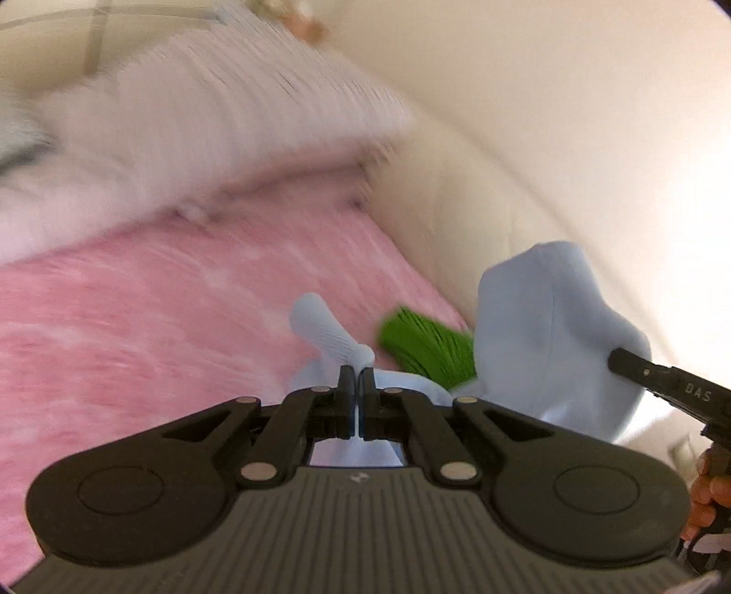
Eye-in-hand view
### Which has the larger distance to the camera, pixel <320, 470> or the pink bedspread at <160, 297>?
The pink bedspread at <160, 297>.

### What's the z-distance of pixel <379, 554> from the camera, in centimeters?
4.3 centimeters.

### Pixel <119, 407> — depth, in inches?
12.4 inches.

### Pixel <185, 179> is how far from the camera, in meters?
0.442 meters.

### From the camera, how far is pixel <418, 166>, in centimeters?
70.0 centimeters.

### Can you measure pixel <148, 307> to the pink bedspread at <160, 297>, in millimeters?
26 millimeters.

